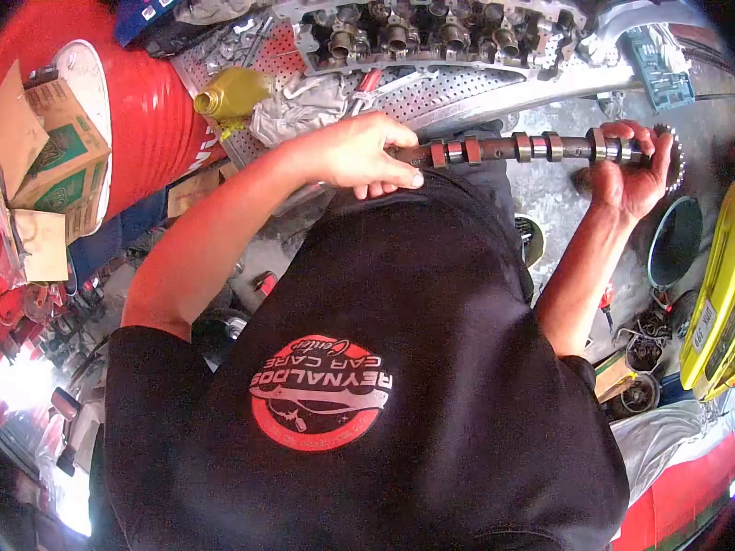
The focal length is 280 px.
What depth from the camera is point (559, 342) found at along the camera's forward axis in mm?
284

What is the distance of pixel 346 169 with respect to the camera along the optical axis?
0.760ft

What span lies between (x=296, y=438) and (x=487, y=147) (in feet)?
0.910

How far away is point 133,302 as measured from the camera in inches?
7.92

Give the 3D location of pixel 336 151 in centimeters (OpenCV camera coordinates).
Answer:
(-2.6, -10.5, 22.3)

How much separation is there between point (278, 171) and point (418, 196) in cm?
15.2

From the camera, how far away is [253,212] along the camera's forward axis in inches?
9.12

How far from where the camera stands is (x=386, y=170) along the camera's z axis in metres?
0.238

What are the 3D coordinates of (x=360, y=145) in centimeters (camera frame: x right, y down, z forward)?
(-0.5, -11.2, 22.4)

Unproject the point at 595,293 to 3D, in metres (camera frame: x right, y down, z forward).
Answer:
(0.265, 0.018, 0.248)

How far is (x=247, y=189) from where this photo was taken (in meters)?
0.214

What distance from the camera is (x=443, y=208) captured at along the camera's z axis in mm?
285

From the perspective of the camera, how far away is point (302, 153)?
21.6 cm

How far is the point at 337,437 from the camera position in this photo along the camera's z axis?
0.397 ft
